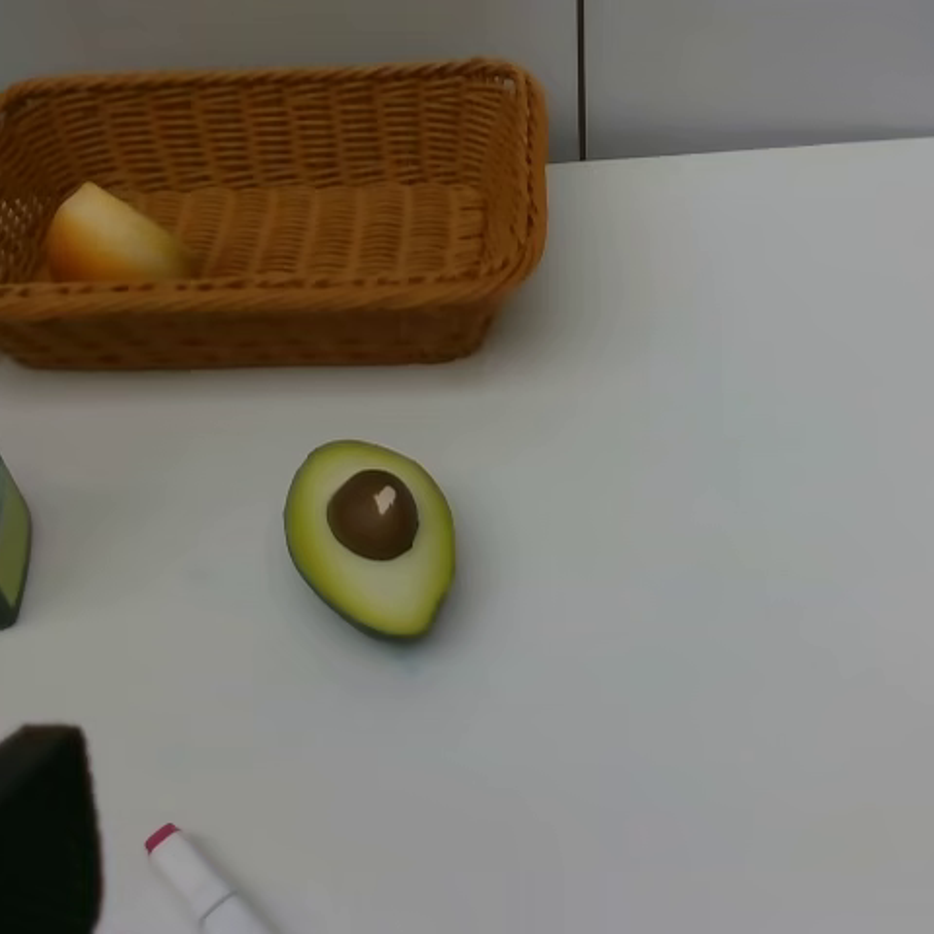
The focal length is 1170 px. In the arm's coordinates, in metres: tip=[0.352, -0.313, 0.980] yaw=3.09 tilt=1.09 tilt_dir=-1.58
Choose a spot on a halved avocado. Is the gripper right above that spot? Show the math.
Halved avocado: at (372, 536)
Going straight down, the gripper lands: below the picture
Offset right in the picture ≈ -0.071 m
Offset up in the picture ≈ 0.213 m
Picture right, in the arm's axes = (cos(yaw), sin(yaw)) = (cos(3.09), sin(3.09)) = (-0.999, 0.052)
Picture up, in the arm's axes = (-sin(yaw), cos(yaw)) = (-0.052, -0.999)
Move = offset right × picture right + offset up × picture up = -0.071 × (-0.999, 0.052) + 0.213 × (-0.052, -0.999) = (0.060, -0.216) m
New position = tip + move = (0.352, -0.313) + (0.060, -0.216) = (0.412, -0.529) m
Length of the move = √(0.060² + (-0.216)²) = 0.224 m
Lined up (within 0.02 m)? 0.224 ≥ 0.02, so no
